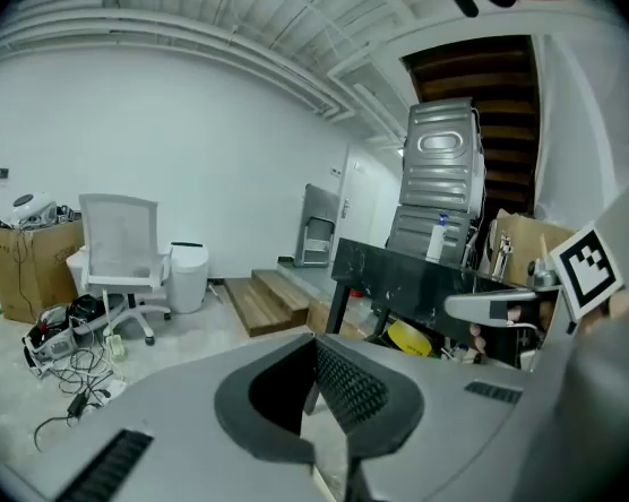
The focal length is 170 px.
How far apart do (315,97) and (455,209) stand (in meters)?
2.21

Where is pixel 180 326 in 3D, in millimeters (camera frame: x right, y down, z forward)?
(-997, 567, 1022)

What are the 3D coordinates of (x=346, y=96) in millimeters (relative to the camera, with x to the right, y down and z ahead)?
(424, -1991, 1735)

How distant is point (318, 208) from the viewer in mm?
2275

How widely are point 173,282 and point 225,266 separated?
0.81 metres

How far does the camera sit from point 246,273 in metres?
2.04

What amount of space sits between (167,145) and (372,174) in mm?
3284

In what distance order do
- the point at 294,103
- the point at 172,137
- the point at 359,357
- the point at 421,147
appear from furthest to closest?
the point at 294,103
the point at 172,137
the point at 421,147
the point at 359,357

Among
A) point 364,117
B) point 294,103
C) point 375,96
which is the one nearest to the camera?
point 375,96

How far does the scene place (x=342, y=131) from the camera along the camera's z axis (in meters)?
2.45

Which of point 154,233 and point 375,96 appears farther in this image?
point 375,96

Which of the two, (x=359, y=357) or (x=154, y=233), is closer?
(x=359, y=357)

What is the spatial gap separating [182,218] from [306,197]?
4.702ft

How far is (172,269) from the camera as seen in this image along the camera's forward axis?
1031mm

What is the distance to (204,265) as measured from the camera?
123.5 cm

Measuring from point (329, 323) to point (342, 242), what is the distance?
303mm

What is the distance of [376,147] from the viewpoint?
2.92 metres

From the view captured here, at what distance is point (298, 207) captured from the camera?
229.6cm

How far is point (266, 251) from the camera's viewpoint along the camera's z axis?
2.15 meters

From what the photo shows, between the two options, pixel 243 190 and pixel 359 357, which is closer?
pixel 359 357

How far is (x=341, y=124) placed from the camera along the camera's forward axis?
2401 mm

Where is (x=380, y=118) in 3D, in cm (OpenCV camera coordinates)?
(95.5, -190.2, 199.4)

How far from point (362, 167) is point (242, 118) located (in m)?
2.20
